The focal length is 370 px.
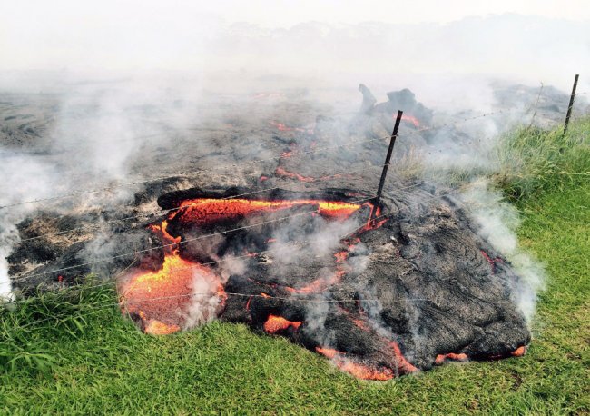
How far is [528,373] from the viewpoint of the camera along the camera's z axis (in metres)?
3.25

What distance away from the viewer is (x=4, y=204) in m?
3.98

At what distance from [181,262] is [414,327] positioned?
8.15ft

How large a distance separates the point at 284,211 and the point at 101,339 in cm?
225

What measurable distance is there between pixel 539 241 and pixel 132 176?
5.72 m

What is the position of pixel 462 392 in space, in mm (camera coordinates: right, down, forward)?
(1401, 1545, 3066)

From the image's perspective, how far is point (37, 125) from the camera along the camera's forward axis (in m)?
6.63

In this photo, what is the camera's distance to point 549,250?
501cm

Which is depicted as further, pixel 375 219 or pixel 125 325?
pixel 375 219

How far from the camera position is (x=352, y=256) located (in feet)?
12.8

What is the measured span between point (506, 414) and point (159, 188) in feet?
13.6

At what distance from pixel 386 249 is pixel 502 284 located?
130 cm

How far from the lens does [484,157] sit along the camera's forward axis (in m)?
6.48

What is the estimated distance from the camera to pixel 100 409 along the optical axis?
2840 millimetres

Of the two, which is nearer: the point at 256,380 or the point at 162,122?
the point at 256,380

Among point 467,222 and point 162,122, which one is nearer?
point 467,222

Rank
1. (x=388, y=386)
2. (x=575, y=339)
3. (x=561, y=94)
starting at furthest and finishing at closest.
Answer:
(x=561, y=94), (x=575, y=339), (x=388, y=386)

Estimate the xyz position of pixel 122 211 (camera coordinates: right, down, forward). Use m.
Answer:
(-1.96, 0.04, 4.17)

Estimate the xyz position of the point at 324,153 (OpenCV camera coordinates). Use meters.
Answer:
(0.48, -0.87, 5.93)

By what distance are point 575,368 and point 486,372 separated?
2.69ft

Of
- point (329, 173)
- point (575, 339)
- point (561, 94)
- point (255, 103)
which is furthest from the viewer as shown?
point (561, 94)

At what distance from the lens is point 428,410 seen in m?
2.94

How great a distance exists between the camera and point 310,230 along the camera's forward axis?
4266 millimetres
